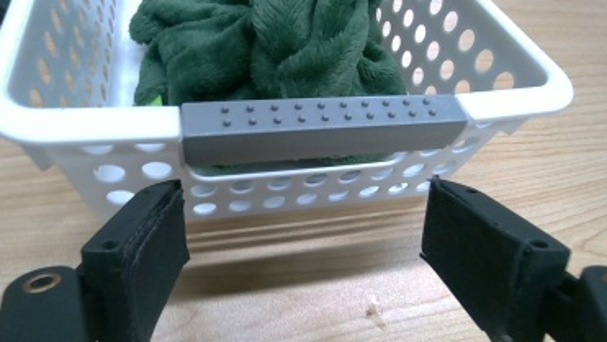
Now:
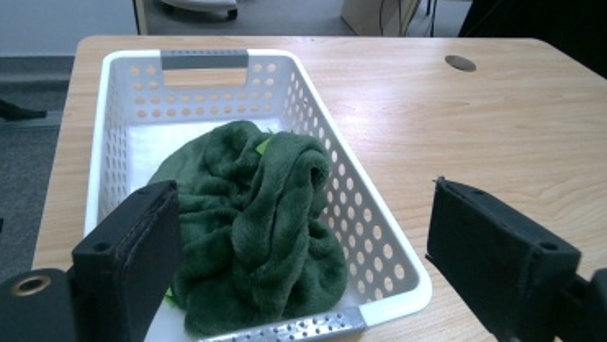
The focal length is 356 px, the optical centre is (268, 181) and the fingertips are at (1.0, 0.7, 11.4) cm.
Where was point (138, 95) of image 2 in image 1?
out of view
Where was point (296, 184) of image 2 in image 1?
out of view
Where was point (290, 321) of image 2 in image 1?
[345, 99]
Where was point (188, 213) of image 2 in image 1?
[193, 21]
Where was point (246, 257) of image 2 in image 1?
[272, 38]
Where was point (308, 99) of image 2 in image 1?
out of view
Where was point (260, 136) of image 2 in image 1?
out of view
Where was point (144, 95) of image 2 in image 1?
out of view
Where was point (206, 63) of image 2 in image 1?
out of view
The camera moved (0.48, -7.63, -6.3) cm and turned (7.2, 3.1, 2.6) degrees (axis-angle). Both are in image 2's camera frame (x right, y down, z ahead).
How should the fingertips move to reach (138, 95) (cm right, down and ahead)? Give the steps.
Match in image 1: out of view, so can't triangulate
Depth ≈ 32.9 cm
Right of the camera = (x − centre x) × depth / focal length = (138 − 268) × 32.9 / 356 = -12.0 cm
Down from the camera = (y − centre y) × depth / focal length = (95 − 181) × 32.9 / 356 = -7.9 cm
From the fingertips = (right, down, depth) − fingertips = (-12.0, -7.9, 32.9) − (1.0, 0.7, 11.4) = (-13.0, -8.6, 21.5) cm
Between the fingers? no
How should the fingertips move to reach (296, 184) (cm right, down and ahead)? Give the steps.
Match in image 1: out of view, so can't triangulate
Depth ≈ 20.2 cm
Right of the camera = (x − centre x) × depth / focal length = (296 − 268) × 20.2 / 356 = 1.6 cm
Down from the camera = (y − centre y) × depth / focal length = (184 − 181) × 20.2 / 356 = 0.2 cm
From the fingertips = (right, down, depth) − fingertips = (1.6, 0.2, 20.2) − (1.0, 0.7, 11.4) = (0.6, -0.5, 8.8) cm
Between the fingers? no
